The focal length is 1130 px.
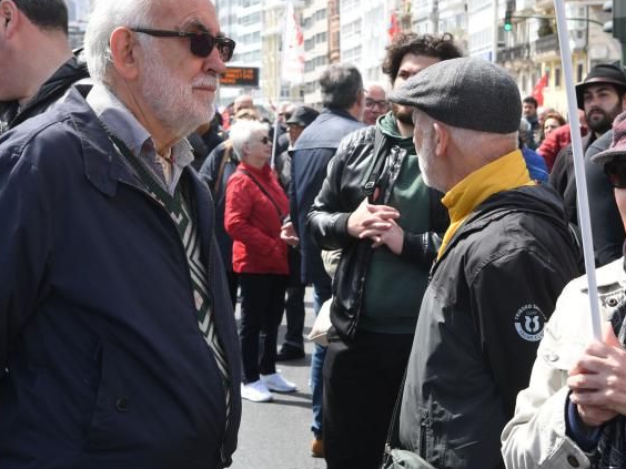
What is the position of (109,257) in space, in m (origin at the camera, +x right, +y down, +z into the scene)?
(-0.45, 0.05, 2.54)

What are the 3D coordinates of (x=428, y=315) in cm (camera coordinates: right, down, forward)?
(33, 23, 321)

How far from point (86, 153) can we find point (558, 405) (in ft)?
3.93

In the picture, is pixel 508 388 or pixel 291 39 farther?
pixel 291 39

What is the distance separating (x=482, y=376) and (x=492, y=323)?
0.16 metres

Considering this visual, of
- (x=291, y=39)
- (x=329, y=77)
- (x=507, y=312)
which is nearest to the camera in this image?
(x=507, y=312)

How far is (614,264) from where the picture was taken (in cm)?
272

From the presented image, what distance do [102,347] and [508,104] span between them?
160 centimetres

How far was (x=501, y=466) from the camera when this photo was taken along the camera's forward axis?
3044mm

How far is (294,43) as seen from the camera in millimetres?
16208

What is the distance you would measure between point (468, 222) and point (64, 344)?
1.29 metres

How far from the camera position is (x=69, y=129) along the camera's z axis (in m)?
2.61

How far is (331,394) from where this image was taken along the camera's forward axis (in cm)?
474

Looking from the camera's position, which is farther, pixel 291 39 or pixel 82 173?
pixel 291 39

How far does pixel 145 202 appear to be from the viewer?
265 cm

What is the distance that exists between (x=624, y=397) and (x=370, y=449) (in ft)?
8.61

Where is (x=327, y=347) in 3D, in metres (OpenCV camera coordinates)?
(0.06, 0.49, 4.84)

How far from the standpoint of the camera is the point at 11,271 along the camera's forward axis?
8.19 ft

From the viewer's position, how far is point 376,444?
4.75m

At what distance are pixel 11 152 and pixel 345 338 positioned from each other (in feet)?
7.54

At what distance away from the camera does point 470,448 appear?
3.03 meters

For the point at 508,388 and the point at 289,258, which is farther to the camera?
the point at 289,258

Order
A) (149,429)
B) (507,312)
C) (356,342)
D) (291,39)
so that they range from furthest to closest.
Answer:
(291,39) → (356,342) → (507,312) → (149,429)
